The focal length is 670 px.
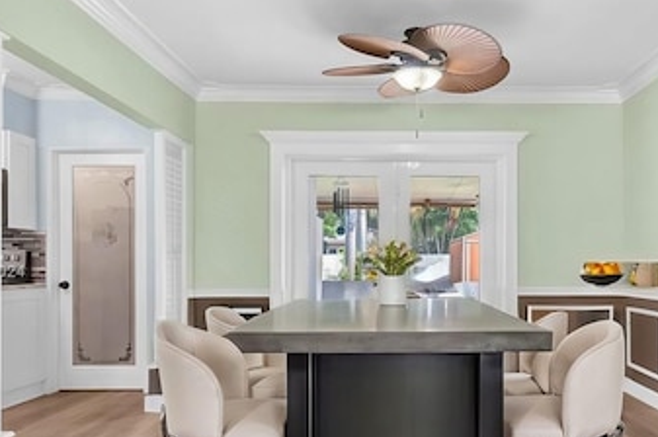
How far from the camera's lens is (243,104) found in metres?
5.92

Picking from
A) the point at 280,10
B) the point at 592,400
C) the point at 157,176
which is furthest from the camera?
the point at 157,176

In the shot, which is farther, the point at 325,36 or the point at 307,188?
the point at 307,188

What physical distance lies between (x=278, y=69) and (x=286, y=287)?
182cm

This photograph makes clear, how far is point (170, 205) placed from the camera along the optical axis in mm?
5384

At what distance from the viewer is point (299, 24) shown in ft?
14.2

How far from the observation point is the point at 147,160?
585cm

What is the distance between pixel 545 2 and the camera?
3.85 metres

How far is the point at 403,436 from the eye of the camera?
225cm

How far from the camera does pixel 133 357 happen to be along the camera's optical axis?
5.79m

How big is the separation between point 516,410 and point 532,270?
11.5 ft

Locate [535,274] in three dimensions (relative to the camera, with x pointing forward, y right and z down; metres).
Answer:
(5.63, 1.80, 0.48)

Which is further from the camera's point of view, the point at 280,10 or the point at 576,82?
the point at 576,82

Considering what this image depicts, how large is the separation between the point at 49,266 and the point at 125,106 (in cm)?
204

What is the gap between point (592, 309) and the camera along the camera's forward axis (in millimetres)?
5461

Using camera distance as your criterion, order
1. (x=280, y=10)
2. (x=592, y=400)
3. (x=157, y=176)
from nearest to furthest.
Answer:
(x=592, y=400) → (x=280, y=10) → (x=157, y=176)

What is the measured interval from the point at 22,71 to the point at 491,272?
4.01 metres

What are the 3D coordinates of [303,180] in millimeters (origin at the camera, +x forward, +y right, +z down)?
(5964, -205, -322)

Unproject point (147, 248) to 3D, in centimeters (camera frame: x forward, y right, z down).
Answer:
(574, -149, 27)

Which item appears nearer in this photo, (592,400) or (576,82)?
(592,400)

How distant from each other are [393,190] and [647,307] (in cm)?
233

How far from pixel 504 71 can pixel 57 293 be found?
166 inches

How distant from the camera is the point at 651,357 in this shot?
15.4 ft
